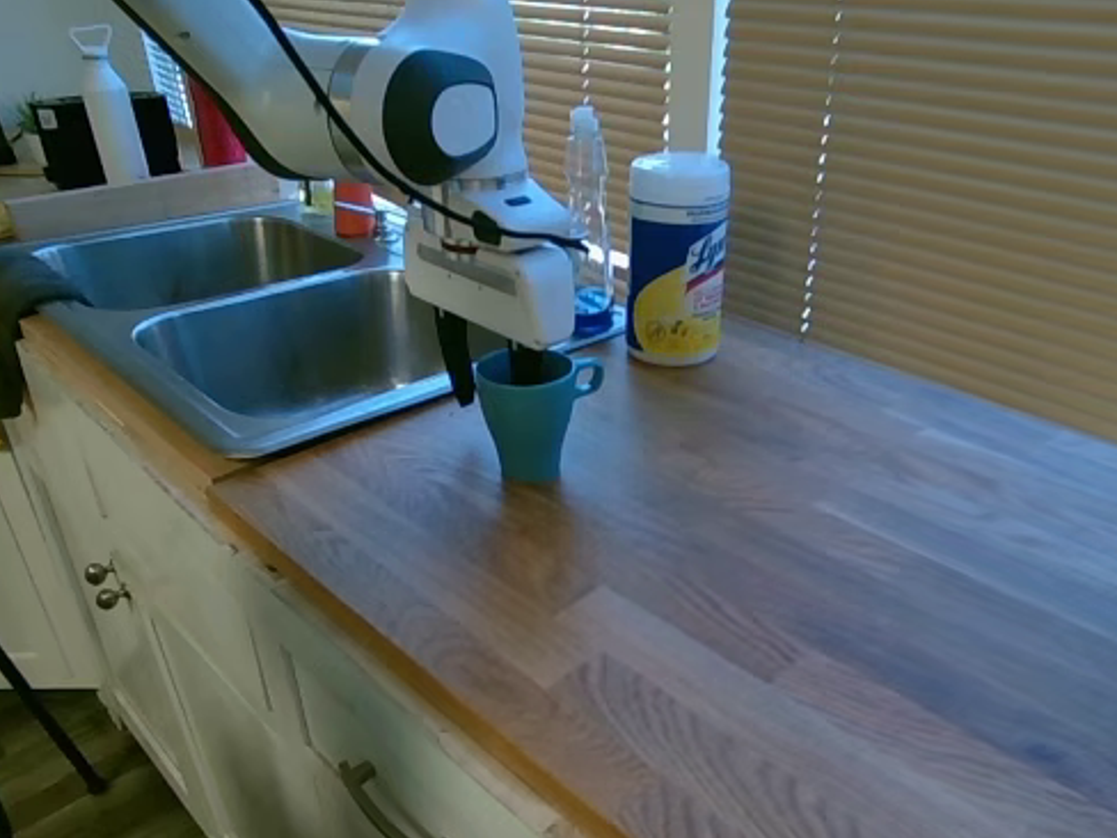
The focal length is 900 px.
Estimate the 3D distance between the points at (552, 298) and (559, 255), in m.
0.03
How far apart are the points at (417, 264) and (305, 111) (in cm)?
21.0
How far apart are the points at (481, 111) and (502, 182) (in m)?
0.07
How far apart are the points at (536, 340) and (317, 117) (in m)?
0.22
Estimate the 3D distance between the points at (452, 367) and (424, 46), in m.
0.30
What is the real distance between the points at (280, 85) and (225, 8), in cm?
5.3
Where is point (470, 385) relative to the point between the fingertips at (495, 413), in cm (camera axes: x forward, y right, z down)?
2.0, -2.6, -2.8
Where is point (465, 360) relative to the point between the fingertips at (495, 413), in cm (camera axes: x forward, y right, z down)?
0.5, -2.8, -4.9
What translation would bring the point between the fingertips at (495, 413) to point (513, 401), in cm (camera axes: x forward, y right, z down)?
-5.3, 2.2, -0.5
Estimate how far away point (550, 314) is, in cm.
69.2
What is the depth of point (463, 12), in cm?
61.2
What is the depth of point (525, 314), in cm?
69.8
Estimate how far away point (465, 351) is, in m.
0.82
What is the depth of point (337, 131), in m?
0.59
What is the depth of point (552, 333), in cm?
69.9
